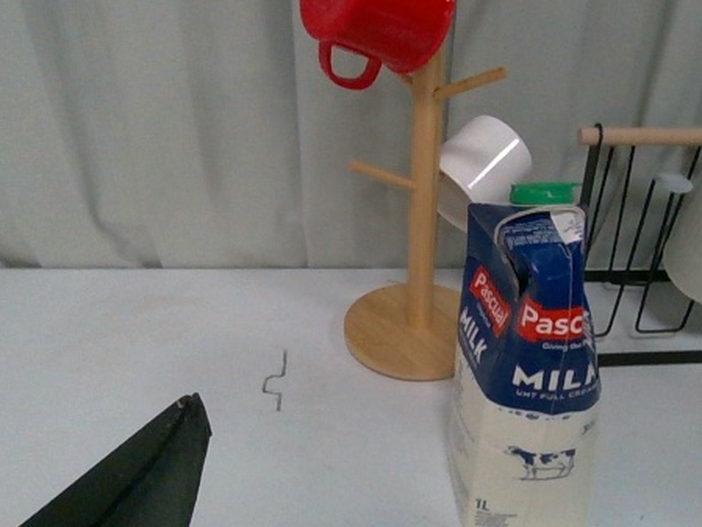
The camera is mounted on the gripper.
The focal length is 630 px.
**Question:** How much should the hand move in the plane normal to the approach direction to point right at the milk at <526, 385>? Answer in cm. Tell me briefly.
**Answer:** Move the gripper 5.3 centimetres right and 12.3 centimetres down.

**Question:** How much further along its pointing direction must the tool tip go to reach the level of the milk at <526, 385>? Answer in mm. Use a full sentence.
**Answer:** Projected onto the approach axis, the distance from the fingertips to the milk at <526, 385> comes to 149 millimetres.

